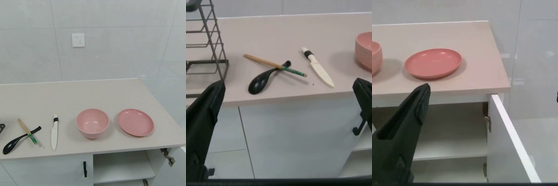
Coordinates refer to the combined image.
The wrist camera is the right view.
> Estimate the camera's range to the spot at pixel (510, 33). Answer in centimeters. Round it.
93cm
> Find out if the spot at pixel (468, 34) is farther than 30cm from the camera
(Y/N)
Y
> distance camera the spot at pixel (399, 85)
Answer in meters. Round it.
0.47m
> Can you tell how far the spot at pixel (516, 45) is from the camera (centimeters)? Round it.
98cm
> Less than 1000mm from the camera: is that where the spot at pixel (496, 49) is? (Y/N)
Y
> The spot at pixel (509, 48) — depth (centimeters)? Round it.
99cm
